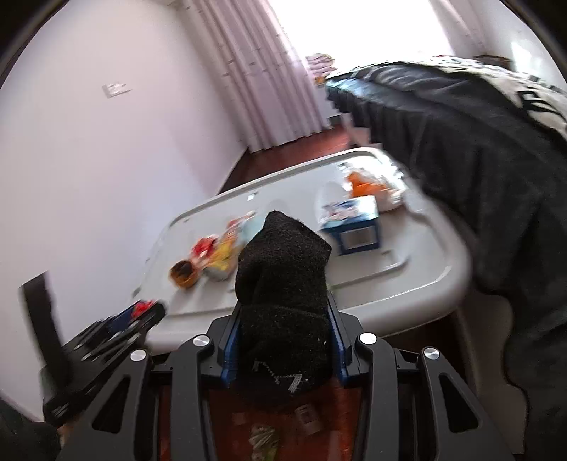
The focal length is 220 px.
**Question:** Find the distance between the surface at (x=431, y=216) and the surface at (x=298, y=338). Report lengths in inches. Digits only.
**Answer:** 11.0

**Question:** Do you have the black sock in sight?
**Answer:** Yes.

